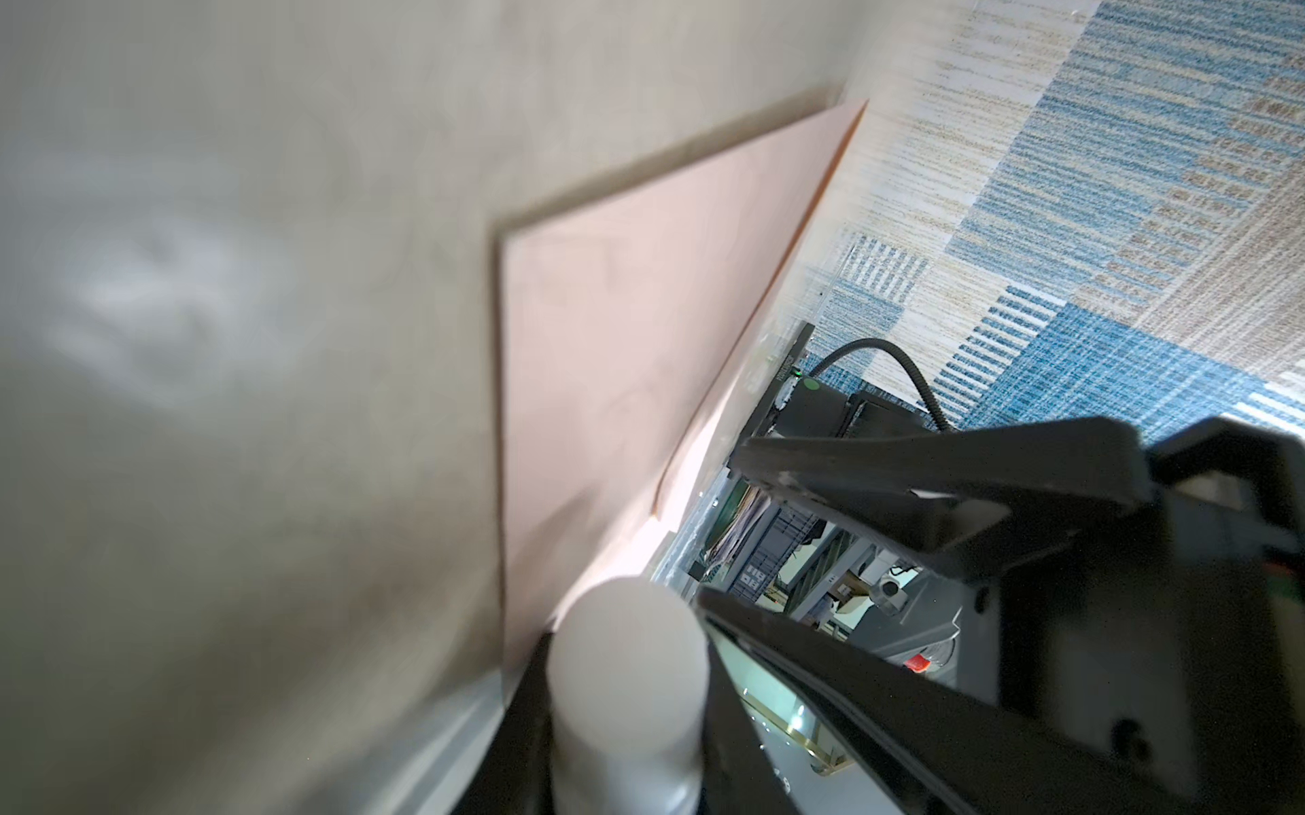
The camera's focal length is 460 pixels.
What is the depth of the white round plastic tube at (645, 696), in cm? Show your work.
Physical size ≈ 2.1 cm
Opposite edges: (551, 696), (705, 696)
Size in the image = 705 − 551 = 154 px
Depth = focal length × physical size ÷ size in the image = 460 × 2.1 ÷ 154 = 6.3 cm
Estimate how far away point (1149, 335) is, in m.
0.521
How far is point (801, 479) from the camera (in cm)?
13.1
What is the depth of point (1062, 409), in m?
0.604
